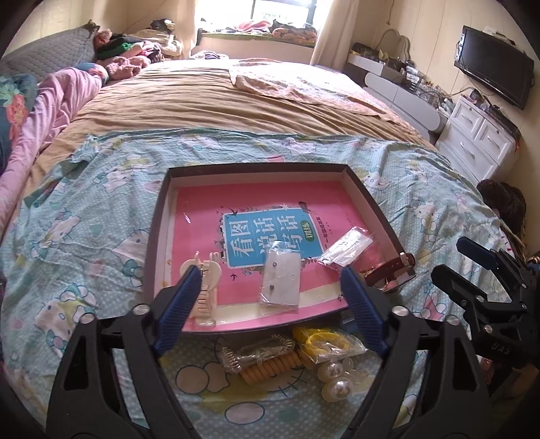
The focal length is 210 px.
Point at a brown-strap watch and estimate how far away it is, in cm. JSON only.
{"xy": [388, 270], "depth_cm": 19.3}
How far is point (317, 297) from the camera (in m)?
0.22
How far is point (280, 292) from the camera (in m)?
0.21
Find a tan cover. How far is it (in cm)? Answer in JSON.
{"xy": [219, 97], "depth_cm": 59.3}
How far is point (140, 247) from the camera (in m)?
0.22
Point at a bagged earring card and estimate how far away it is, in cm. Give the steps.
Location: (282, 280)
Endpoints: (263, 272), (300, 275)
Size in the image = sqrt((300 - 263)^2 + (275 - 272)^2) = 37 px
Physical size ≈ 4.1 cm
Distance from the camera = focal length * physical size / size in the image = 210 * 4.1 / 37 = 23.3 cm
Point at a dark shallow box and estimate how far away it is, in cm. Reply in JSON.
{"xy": [158, 216], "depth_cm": 22.8}
